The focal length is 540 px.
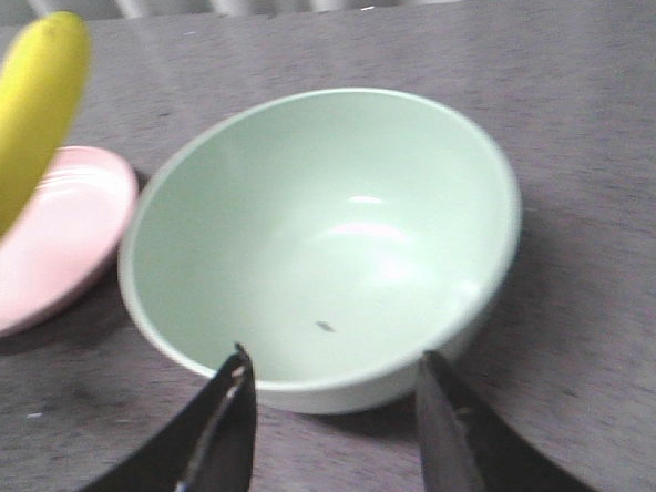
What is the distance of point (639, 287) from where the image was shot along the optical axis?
31.1 centimetres

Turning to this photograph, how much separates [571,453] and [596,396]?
0.112ft

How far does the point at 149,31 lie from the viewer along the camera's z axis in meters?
0.675

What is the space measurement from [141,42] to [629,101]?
20.99 inches

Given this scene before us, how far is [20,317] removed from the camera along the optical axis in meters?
0.363

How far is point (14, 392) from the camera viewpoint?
14.02 inches

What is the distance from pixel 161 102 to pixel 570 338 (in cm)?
44.5

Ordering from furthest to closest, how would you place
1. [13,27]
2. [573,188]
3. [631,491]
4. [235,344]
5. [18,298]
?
[13,27] → [18,298] → [573,188] → [235,344] → [631,491]

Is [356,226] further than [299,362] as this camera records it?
Yes

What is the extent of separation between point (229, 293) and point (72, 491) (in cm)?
13.6

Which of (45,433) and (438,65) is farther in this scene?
(438,65)

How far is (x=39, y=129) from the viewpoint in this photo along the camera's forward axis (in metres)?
0.277

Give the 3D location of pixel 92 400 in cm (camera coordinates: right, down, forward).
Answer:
(-14.5, 9.5, 33.9)

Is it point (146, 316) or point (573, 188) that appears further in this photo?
point (573, 188)

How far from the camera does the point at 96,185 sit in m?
0.470

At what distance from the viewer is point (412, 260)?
0.339 m

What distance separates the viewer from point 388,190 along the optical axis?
35.1 centimetres

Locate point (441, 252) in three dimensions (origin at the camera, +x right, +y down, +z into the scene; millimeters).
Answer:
(68, 4, 323)

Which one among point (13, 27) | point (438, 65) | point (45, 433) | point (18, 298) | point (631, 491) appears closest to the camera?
point (631, 491)

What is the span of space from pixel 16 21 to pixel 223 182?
66.8 cm

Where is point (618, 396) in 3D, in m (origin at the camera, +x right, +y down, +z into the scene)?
(0.146, 0.075, 0.274)

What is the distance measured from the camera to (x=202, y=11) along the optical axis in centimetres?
69.7

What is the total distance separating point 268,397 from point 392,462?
3.52 inches
